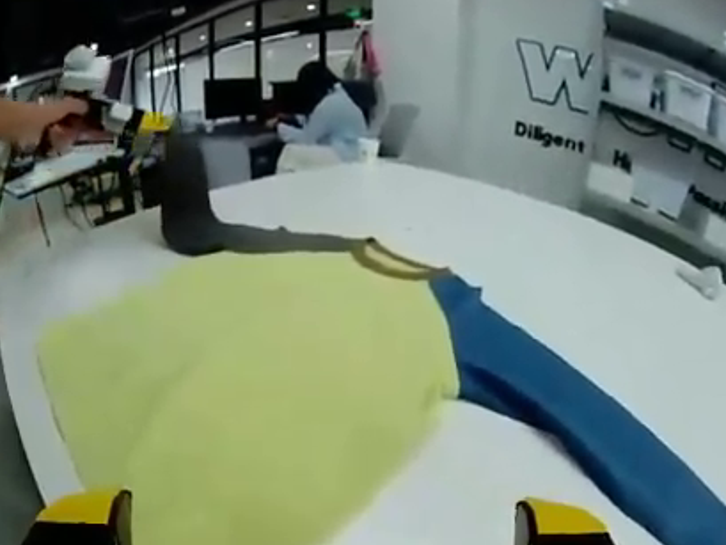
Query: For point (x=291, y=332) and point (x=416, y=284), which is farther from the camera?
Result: point (x=416, y=284)
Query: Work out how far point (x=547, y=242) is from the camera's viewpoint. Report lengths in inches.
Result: 26.0
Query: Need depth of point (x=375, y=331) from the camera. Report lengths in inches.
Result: 13.7
